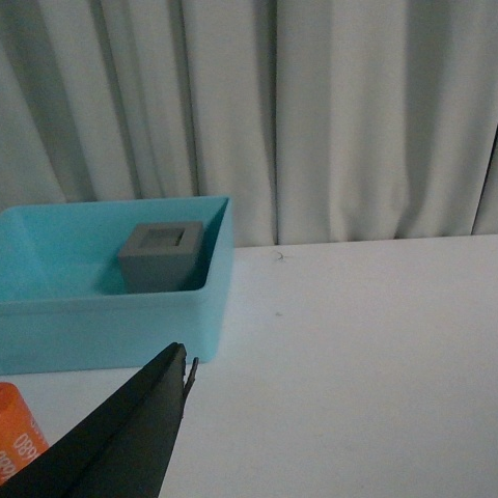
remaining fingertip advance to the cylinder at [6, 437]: 12.5 cm.
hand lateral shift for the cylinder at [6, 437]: Left by 23.5 cm.
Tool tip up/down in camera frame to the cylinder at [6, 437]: Down.
